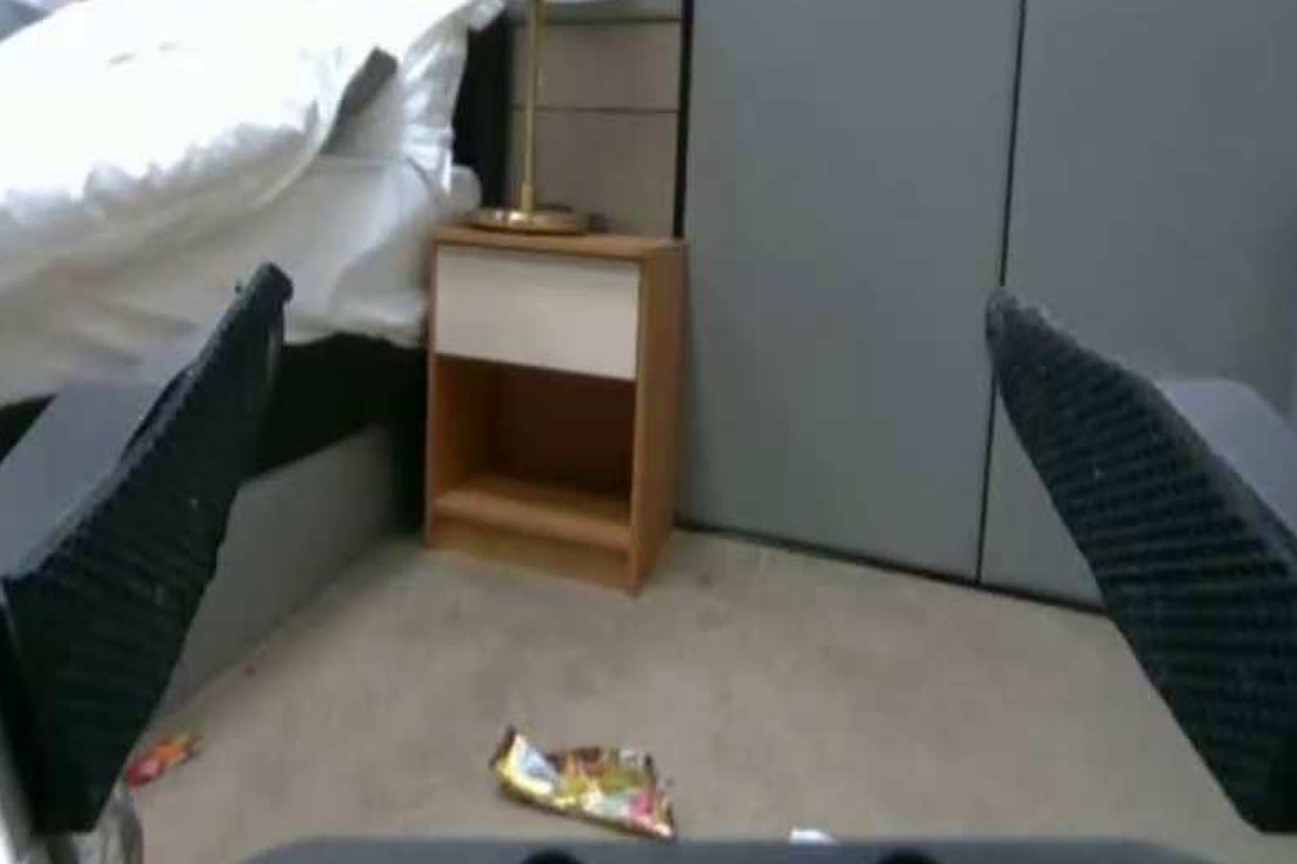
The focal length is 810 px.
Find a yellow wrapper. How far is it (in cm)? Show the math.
Location: (606, 786)
Opposite edges: (491, 755), (669, 800)
Span in pixels = √((669 − 491)² + (800 − 755)²) = 184 px
Physical span ≈ 19.4 cm
Depth = focal length × physical span / span in pixels = 810 × 19.4 / 184 = 85.4 cm
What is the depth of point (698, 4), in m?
1.487
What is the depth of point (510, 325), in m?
1.325
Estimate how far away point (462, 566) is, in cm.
138.3
